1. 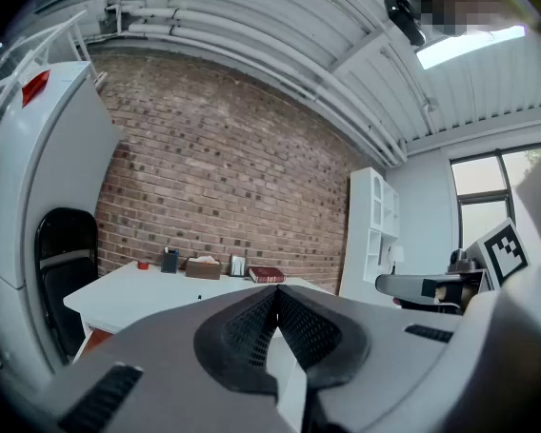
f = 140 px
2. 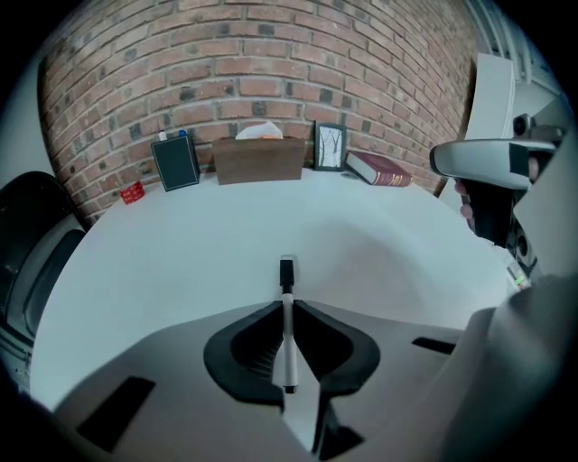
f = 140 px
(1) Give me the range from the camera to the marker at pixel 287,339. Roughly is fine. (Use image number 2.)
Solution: 0.1 meters
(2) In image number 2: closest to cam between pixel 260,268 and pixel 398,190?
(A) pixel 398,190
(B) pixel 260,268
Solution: B
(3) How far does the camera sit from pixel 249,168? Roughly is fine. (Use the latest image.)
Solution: 0.3 meters
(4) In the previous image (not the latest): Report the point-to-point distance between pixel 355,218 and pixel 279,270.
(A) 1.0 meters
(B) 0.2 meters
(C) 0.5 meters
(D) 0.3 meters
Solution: A
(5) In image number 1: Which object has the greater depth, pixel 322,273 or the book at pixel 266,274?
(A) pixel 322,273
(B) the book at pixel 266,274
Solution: A
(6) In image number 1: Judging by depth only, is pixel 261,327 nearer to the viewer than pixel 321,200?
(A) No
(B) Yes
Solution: B
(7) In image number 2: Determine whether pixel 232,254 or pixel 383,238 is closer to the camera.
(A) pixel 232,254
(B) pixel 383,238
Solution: A
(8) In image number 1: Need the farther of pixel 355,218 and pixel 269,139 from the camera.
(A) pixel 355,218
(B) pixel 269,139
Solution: A
